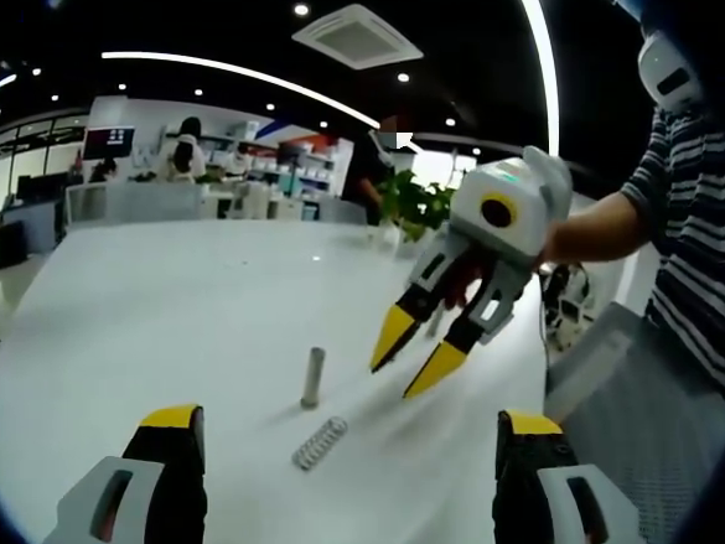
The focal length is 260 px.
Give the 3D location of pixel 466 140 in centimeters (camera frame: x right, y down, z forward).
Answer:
(205.9, -262.9, 444.9)

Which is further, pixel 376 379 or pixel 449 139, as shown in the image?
pixel 449 139

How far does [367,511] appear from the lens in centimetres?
11.7

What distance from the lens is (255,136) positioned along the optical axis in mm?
4338

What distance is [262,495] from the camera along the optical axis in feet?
0.365

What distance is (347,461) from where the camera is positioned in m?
0.156

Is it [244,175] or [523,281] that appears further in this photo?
[244,175]

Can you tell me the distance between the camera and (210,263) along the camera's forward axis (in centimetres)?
48.2

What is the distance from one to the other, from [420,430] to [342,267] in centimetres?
49.5

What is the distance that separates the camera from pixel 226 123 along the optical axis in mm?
3895

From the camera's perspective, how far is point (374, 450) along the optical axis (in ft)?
0.561

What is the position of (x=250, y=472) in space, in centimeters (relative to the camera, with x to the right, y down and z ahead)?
(-7.4, 13.3, 12.5)

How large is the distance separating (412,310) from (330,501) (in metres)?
0.146

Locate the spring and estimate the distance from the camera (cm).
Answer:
(317, 441), 16.7 cm

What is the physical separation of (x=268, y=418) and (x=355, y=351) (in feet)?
0.482

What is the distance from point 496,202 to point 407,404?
197 millimetres

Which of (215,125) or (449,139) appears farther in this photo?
(449,139)

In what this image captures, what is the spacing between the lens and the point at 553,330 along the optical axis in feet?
8.841
